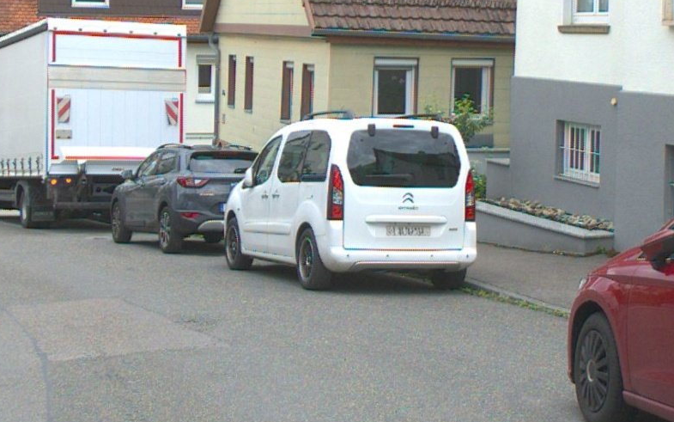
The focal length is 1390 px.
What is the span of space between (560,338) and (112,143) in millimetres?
14520

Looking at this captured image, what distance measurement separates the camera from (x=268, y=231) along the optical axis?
1591cm

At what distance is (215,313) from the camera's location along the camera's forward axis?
12693 mm

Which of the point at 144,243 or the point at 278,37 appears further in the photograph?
the point at 278,37

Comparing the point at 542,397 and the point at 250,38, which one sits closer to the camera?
the point at 542,397

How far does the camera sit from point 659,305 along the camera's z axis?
271 inches

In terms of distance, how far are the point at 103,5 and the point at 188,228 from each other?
2649cm

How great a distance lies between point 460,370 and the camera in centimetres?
942

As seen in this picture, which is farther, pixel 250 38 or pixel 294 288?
pixel 250 38

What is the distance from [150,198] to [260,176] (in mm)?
4627

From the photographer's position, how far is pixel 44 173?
24600 mm

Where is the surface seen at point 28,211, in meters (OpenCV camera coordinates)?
(-5.90, -0.01, 26.60)

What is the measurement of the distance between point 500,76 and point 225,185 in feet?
26.1

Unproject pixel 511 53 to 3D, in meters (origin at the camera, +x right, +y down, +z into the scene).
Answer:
(3.24, -2.78, 25.70)

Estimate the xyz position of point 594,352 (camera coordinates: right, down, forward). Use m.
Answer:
(1.41, 0.74, 7.62)

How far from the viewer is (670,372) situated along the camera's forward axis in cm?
679

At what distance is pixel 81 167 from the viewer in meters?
24.3

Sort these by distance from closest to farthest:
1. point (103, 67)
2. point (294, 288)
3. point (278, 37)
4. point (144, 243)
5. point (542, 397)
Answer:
point (542, 397) → point (294, 288) → point (144, 243) → point (103, 67) → point (278, 37)

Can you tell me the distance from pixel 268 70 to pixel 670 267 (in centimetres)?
2287

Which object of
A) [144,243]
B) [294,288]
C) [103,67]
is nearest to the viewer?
[294,288]

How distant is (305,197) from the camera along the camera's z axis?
48.8 feet

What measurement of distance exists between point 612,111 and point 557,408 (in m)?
11.8

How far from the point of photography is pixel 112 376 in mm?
9378
